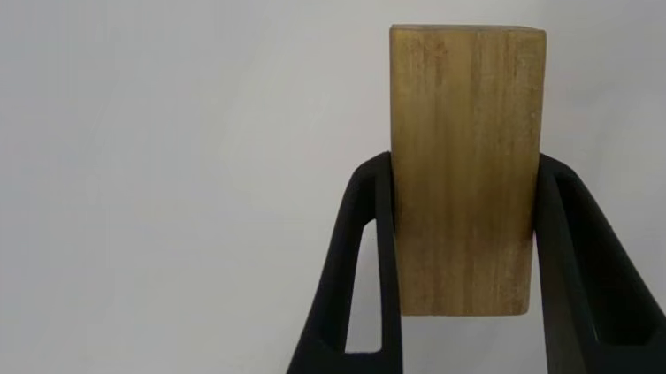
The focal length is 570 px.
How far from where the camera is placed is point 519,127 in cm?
10.7

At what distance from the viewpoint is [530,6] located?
7.90 inches

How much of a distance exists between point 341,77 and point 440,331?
107 mm

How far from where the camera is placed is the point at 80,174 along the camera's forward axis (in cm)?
23.9

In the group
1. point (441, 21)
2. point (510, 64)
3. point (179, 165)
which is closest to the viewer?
point (510, 64)

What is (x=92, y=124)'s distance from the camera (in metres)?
0.235

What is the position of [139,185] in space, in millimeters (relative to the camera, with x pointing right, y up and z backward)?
(-73, 1, -236)

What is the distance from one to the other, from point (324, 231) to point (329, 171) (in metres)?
0.024

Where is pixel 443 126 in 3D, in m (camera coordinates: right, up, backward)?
(0.022, 0.012, -0.109)

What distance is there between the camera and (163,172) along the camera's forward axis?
0.765 feet

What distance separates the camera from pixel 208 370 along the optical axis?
24.3 cm

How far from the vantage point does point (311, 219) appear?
226 mm

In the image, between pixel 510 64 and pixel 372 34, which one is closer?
pixel 510 64

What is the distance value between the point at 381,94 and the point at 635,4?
0.099m

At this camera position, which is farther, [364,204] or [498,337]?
[498,337]

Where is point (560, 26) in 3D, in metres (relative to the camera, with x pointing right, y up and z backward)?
(0.083, 0.059, -0.200)

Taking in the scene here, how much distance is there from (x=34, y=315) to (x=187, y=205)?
80 mm

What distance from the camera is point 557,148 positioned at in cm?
20.6

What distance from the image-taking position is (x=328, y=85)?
0.217 metres

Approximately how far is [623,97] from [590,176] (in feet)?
0.105

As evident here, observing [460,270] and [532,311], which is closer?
[460,270]

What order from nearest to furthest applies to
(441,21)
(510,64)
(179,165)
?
(510,64) < (441,21) < (179,165)

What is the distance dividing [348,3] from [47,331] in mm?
179
